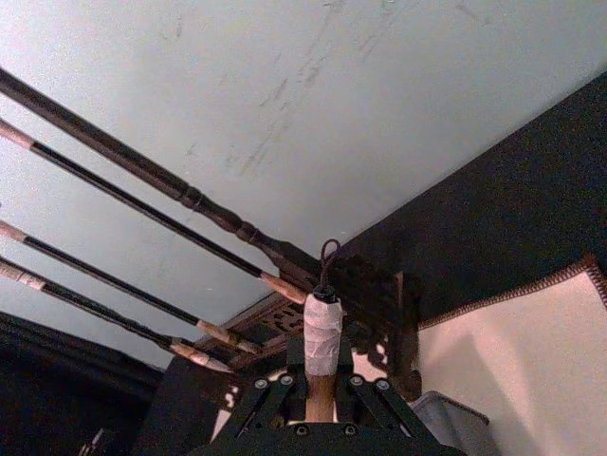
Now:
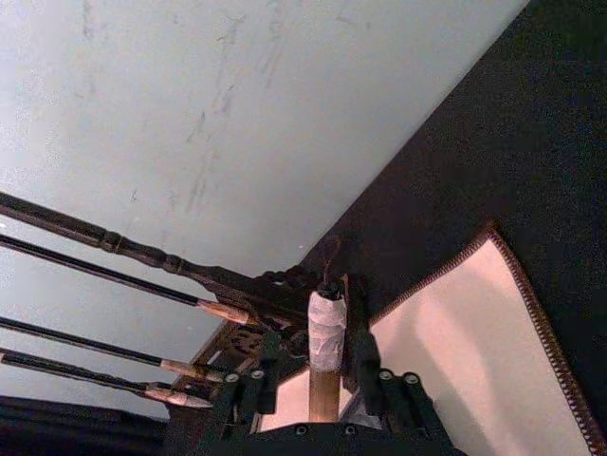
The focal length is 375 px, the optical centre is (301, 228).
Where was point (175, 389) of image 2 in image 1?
[199, 349]
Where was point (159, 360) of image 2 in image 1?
[196, 320]
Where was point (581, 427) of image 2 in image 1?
out of view
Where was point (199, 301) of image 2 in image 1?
[263, 273]
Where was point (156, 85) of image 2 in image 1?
[245, 41]
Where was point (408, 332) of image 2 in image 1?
[465, 345]
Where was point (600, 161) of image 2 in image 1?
out of view
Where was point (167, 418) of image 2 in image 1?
[163, 368]
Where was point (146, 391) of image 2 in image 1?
[171, 346]
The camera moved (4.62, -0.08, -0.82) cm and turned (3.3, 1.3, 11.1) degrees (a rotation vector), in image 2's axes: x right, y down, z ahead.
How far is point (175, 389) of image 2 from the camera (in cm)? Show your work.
Same point in image 1: (199, 349)
Lens distortion: small
Without the rotation = (199, 349) rotated by (-3.3, -1.3, -11.1) degrees = (216, 393)
Parallax in x = 216 - 175 = 41 px
Pixels from centre = 216 - 301 = -85 px
Depth = (focal length · move right - pixels from centre · move ahead) / parallax = (375 · 4.62 - (-85) · (-0.82)) / 41 = (1732.5 - 69.7) / 41 = 1662.8 / 41 = 40.6 cm
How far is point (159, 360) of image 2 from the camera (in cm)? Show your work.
Same point in image 1: (196, 320)
Lens distortion: small
Without the rotation = (196, 320) rotated by (-3.3, -1.3, -11.1) degrees = (207, 364)
Parallax in x = 207 - 159 = 48 px
Pixels from centre = 207 - 301 = -94 px
Depth = (focal length · move right - pixels from centre · move ahead) / parallax = (375 · 4.62 - (-94) · (-0.82)) / 48 = (1732.5 - 77.08) / 48 = 1655.42 / 48 = 34.5 cm
